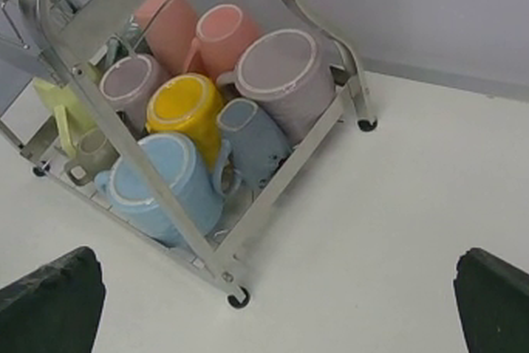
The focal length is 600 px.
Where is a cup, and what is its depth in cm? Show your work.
Location: (260, 147)
Opposite edges: (226, 105), (275, 173)
Apparent span = sqrt((275 - 226)**2 + (173 - 105)**2) = 84 px
Real span ~ 8.7 cm
Distance from the camera = focal length * real span / apparent span = 600 * 8.7 / 84 = 62.1 cm
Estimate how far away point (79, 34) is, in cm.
35.5
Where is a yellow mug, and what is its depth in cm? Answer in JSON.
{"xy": [184, 106], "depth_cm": 65.1}
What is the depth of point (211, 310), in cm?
65.4
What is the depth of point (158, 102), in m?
0.663
